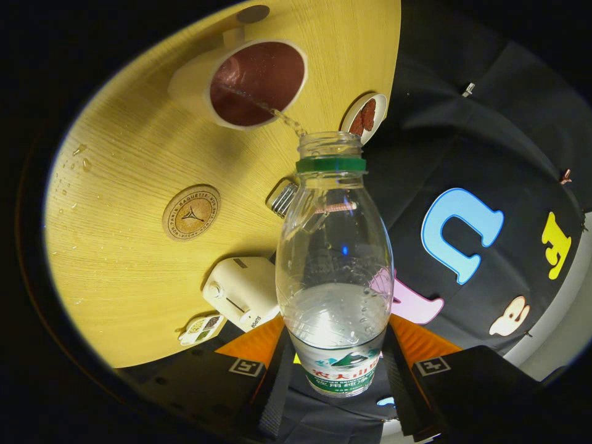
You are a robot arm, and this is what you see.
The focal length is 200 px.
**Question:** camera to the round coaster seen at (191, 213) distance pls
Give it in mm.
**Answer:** 274 mm

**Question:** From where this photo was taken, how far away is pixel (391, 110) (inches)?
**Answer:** 26 in

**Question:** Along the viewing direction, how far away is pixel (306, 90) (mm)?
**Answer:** 273 mm

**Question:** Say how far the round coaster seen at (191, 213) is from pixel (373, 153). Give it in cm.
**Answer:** 62 cm

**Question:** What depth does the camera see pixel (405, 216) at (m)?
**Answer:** 0.58 m

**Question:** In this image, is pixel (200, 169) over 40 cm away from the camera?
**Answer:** no

